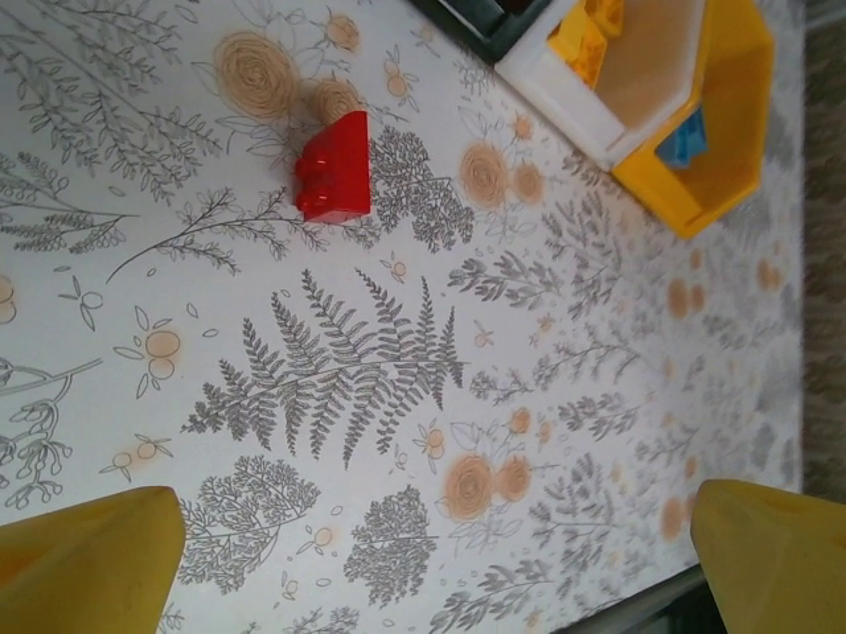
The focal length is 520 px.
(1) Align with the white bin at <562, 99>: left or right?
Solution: Right
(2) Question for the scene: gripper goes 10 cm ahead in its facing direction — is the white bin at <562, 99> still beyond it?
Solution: Yep
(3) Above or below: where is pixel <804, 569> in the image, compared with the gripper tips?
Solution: Below
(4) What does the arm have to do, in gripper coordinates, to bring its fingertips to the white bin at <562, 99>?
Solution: 8.1 cm to the right; 5.5 cm up; 27.8 cm forward
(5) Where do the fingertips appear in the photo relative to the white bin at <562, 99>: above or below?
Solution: Below
